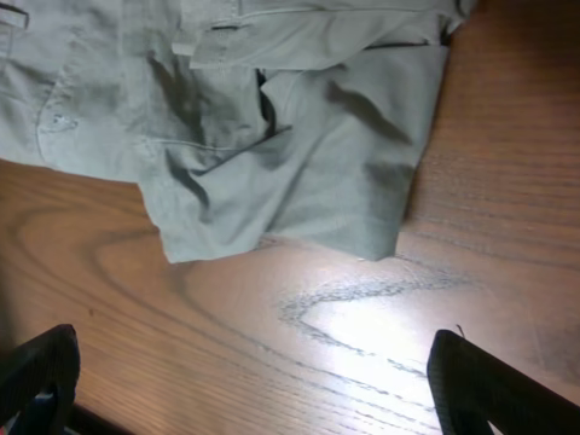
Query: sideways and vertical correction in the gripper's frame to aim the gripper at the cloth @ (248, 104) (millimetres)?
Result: 4 to the left and 38 up
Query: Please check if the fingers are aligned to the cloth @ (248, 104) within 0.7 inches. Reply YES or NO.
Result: NO
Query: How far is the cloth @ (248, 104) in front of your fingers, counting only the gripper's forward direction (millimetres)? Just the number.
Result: 143
